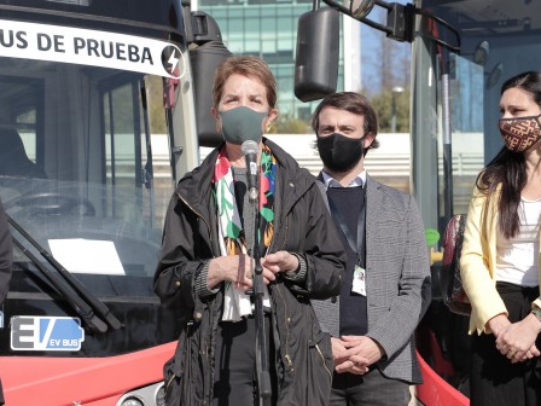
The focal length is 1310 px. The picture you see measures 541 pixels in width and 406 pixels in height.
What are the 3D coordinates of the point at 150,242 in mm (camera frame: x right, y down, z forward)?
(-577, 188, 6267)

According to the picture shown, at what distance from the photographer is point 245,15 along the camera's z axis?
34.5 m

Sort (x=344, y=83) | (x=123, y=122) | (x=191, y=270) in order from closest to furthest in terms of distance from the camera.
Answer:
(x=191, y=270)
(x=123, y=122)
(x=344, y=83)

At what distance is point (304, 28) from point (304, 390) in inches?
116

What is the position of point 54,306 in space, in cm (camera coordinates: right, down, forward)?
(-94, 45, 569)

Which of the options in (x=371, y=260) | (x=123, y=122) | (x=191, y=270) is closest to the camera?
(x=191, y=270)

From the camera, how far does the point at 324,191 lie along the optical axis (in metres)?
5.72

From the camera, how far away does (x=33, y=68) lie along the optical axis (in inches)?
244

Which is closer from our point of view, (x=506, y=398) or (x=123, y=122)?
(x=506, y=398)

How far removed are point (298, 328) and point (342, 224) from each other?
4.17ft

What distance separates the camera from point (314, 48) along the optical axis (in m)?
6.83

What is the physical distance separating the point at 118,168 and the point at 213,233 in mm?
1973

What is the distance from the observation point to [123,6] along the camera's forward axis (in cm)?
652

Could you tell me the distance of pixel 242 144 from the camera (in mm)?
4481

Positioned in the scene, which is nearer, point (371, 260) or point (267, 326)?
point (267, 326)

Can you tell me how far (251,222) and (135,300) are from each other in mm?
1533

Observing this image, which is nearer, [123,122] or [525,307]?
[525,307]

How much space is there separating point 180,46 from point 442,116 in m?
1.60

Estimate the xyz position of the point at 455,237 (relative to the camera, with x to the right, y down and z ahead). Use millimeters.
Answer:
(793, 147, 5584)

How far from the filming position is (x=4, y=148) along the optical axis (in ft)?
20.0

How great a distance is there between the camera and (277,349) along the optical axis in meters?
4.42

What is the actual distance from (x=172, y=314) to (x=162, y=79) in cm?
145

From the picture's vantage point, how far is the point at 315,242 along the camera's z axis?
4.69m
